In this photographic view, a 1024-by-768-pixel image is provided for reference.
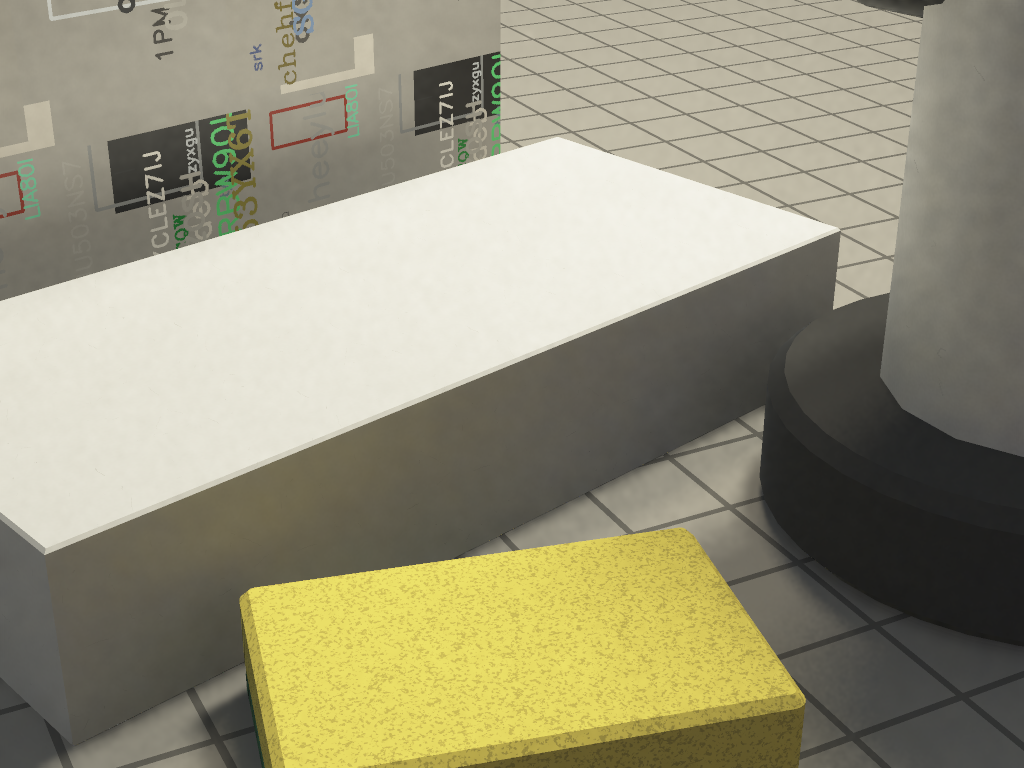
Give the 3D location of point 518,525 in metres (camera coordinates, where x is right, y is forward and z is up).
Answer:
(0.002, 0.403, -0.036)

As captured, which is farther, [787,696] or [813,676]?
[813,676]

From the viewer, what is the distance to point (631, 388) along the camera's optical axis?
417 mm

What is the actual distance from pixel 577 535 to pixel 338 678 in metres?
0.109

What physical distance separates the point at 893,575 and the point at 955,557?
0.055ft

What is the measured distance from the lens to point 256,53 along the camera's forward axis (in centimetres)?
48.3

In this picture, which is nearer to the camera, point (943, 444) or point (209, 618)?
point (209, 618)

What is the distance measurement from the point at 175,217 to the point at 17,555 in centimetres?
18.7

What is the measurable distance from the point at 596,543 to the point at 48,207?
0.202 m

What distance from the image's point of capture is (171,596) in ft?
1.087

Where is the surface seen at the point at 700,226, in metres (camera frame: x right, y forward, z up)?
(0.055, 0.461, 0.046)

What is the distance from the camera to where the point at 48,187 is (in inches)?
17.79

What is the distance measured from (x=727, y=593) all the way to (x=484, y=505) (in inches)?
3.13

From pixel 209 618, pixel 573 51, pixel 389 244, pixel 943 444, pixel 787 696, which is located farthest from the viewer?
pixel 573 51

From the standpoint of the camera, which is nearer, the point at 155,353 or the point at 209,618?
the point at 209,618

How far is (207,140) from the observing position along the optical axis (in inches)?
18.98

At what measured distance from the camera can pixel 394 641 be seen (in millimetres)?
317

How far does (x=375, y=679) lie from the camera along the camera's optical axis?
0.306 meters

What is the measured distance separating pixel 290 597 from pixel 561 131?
0.403m

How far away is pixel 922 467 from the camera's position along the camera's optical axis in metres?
0.362

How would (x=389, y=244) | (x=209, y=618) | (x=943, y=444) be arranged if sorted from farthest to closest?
(x=389, y=244) → (x=943, y=444) → (x=209, y=618)

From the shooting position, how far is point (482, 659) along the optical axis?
31.2cm

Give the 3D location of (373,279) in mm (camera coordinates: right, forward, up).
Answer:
(-37, 425, 28)
